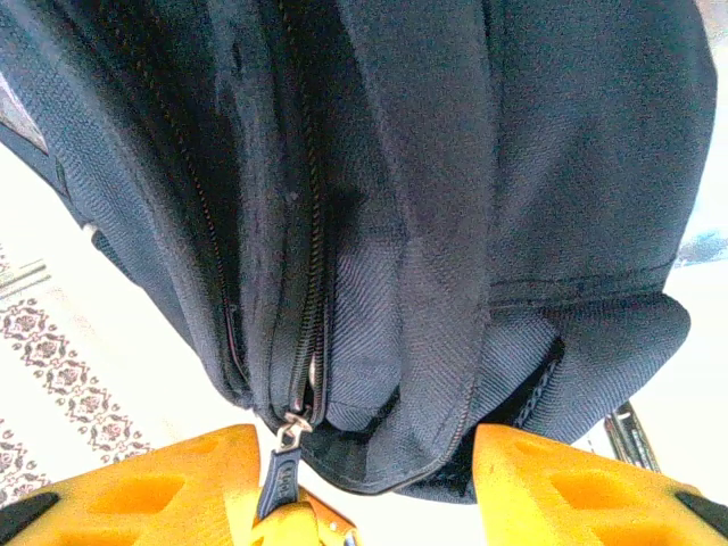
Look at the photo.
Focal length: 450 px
Tell me the distance between the camera and point column 101, row 292. Answer in centimetres. Leave out the unit.
=> 60.7
Guess how far point column 693, row 250 is from the lens. Answer in centimetres. Leave out the unit.
=> 13.0
How far does point column 548, row 443 lie from the point of view of this shot, in centimetres? Leave out the unit.
=> 8.1
How much distance separates the camera from point column 171, row 464, in centimetres? Leave out the unit.
=> 7.2
Give me the range from the camera to point column 307, row 490. Answer in centimetres. Leave out the unit.
=> 46.3
Tell me which of point column 684, row 320 and point column 224, row 473 is more distant from the lens.
=> point column 684, row 320
